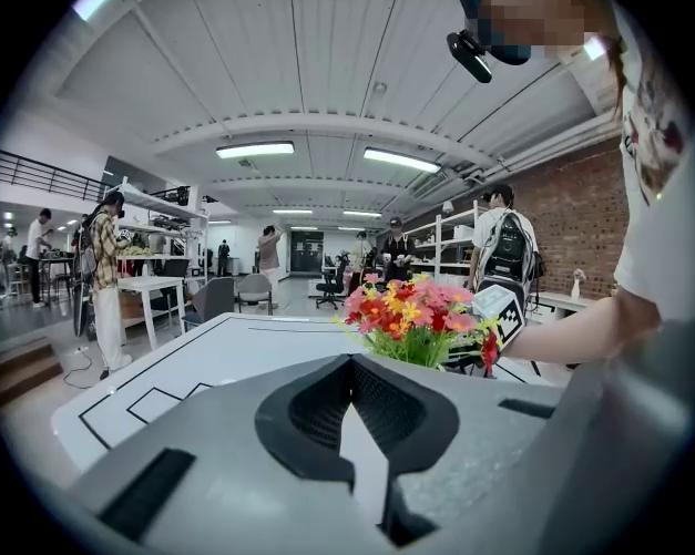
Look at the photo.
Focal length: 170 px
true distance the point at column 334, row 239 to the point at column 330, row 310 (m): 3.1
true distance the point at column 378, row 172 to the point at column 220, row 161 (m): 3.4
true distance the point at column 242, row 359 to the point at column 316, row 142 (m): 3.2
the point at column 316, row 142 camera depth (m): 2.3
distance from camera to the point at column 242, row 359 (m): 0.3
sensor-to-point at column 334, row 239 distance (m): 5.7
depth at the point at column 300, row 191 (m): 4.2
distance from camera to the point at column 378, row 172 (m): 3.3
